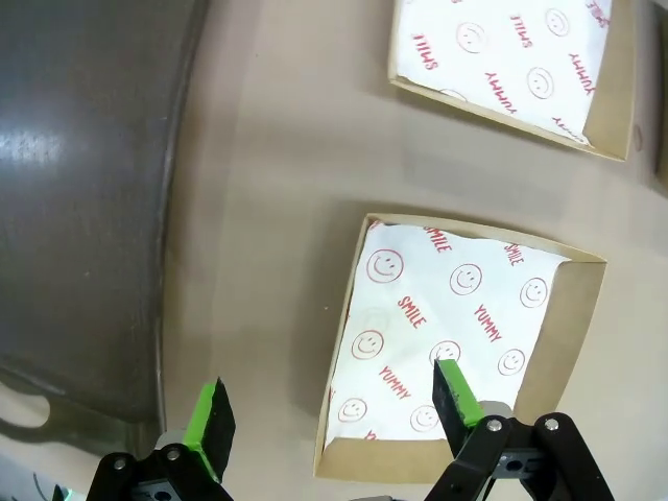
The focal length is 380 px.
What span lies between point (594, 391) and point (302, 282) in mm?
223

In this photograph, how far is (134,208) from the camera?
0.172 metres

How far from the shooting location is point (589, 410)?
0.715ft

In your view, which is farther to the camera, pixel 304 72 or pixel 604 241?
pixel 604 241

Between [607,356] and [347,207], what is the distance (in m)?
0.210

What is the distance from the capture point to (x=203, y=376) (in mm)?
198

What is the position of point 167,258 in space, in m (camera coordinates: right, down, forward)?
(-0.086, 0.002, 0.183)

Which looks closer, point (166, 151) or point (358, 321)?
point (166, 151)

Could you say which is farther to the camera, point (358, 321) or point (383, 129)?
point (358, 321)

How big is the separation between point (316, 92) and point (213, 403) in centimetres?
14.1

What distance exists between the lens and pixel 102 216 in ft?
0.565

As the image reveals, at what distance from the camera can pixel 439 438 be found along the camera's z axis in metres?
0.215

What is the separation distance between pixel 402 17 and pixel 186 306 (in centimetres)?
18.4

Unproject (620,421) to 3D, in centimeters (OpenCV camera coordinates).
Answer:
(23.8, 13.8, 22.4)

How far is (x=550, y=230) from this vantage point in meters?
0.186

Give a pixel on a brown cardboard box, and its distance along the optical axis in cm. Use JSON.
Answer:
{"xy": [579, 325], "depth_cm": 17.1}

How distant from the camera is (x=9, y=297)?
0.181 metres

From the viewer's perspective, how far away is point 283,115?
0.169 metres
